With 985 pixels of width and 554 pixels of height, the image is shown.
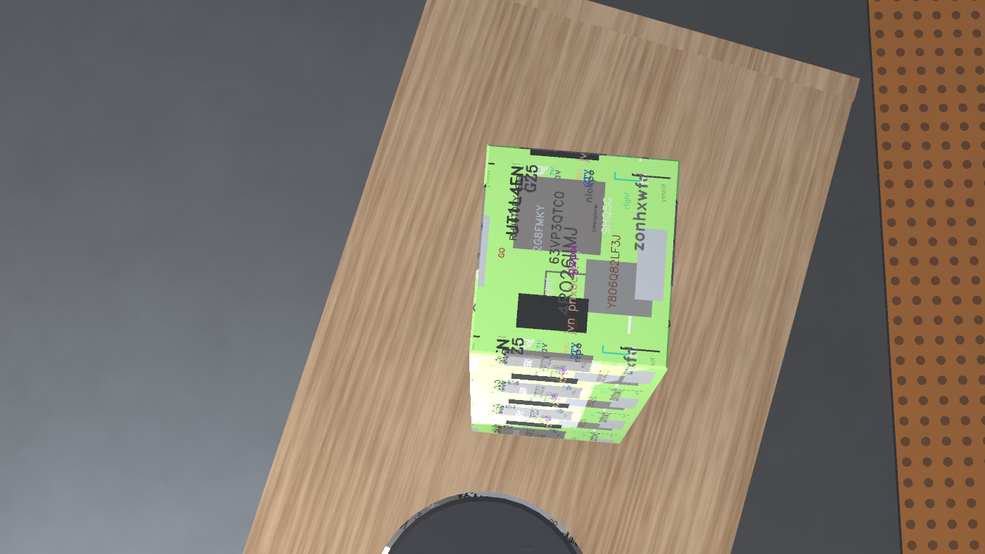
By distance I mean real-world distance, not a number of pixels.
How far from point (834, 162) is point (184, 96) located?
0.505 m

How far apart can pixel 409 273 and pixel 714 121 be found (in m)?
0.158

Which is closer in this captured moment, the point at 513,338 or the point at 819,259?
the point at 513,338

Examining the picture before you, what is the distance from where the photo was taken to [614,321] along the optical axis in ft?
1.853

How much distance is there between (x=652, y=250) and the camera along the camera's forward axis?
0.570m

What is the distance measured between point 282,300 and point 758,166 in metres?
0.414

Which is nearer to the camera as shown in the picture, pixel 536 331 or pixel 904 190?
pixel 536 331

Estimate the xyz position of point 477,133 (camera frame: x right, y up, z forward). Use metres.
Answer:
(-0.007, 0.066, 0.787)

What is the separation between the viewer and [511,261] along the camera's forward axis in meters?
0.569

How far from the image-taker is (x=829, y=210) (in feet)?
3.664

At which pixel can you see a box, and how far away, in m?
[571, 292], 0.567 m

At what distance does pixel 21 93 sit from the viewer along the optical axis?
1.130 m

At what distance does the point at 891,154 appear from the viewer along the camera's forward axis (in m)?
2.082

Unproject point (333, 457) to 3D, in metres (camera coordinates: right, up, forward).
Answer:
(-0.070, -0.080, 0.754)

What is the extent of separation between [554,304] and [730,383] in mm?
218

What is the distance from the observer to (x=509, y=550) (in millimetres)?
617

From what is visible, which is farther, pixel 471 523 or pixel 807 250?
pixel 807 250

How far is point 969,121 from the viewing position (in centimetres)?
209.2
